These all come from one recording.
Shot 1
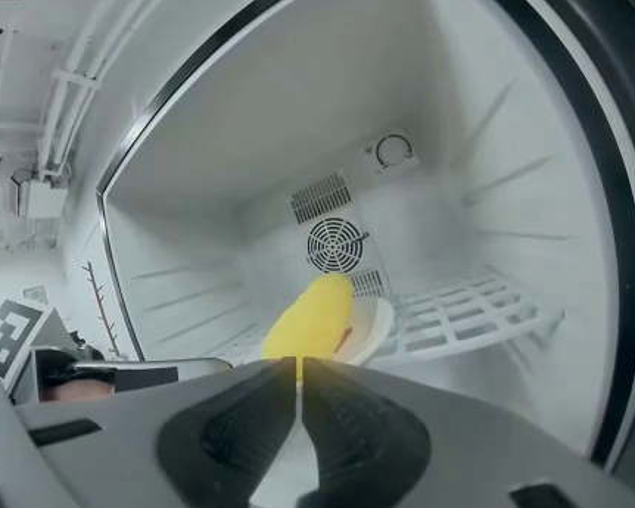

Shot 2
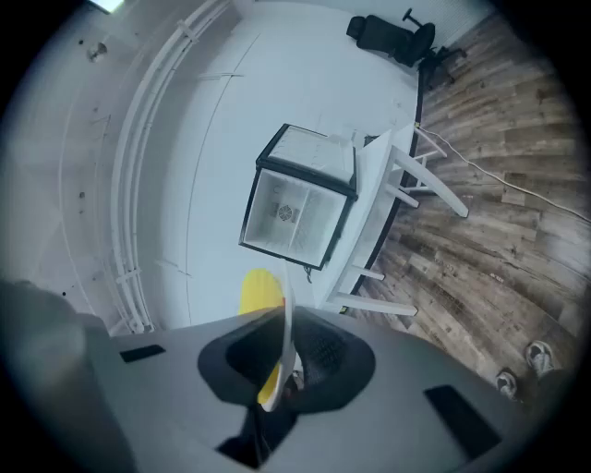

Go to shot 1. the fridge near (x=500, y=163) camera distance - 12.4 cm
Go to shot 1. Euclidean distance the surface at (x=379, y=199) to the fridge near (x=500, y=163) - 17.0 cm
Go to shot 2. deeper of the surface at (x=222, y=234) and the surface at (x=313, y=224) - the surface at (x=222, y=234)
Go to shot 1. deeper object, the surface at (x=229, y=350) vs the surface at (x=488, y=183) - the surface at (x=229, y=350)
